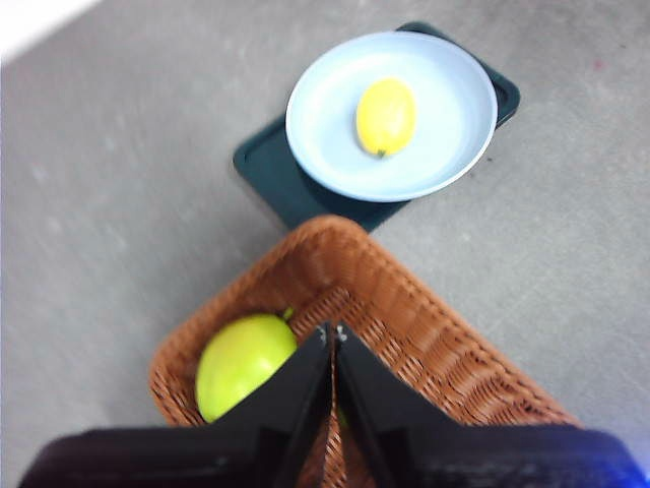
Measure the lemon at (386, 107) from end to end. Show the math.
Physical size ≈ 7.2 cm
Edges: (386, 78), (386, 155)
Size in the image = 155 - 78 = 77 px
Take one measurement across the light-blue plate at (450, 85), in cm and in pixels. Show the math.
Physical size ≈ 20.1 cm
Edges: (288, 106), (493, 126)
Size in the image = √((493 - 288)² + (126 - 106)²) = 206 px
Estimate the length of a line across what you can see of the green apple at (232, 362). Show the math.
Physical size ≈ 7.8 cm
Edges: (196, 392), (284, 322)
Size in the image = √((284 - 196)² + (392 - 322)²) = 112 px
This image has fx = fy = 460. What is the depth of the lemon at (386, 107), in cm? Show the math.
Depth = focal length × physical size / size in the image = 460 × 7.2 / 77 = 43.0 cm
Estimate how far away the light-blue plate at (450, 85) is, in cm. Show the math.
Depth = focal length × physical size / size in the image = 460 × 20.1 / 206 = 44.9 cm
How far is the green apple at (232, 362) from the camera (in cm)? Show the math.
Depth = focal length × physical size / size in the image = 460 × 7.8 / 112 = 32.0 cm
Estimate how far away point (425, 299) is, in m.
0.338
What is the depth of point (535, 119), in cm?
46.3
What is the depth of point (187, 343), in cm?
34.9
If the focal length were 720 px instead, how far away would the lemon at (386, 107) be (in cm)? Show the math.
Depth = focal length × physical size / size in the image = 720 × 7.2 / 77 = 67.3 cm
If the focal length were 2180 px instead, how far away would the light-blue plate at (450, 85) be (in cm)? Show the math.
Depth = focal length × physical size / size in the image = 2180 × 20.1 / 206 = 212.7 cm
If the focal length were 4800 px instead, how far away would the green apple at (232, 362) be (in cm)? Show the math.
Depth = focal length × physical size / size in the image = 4800 × 7.8 / 112 = 334.3 cm
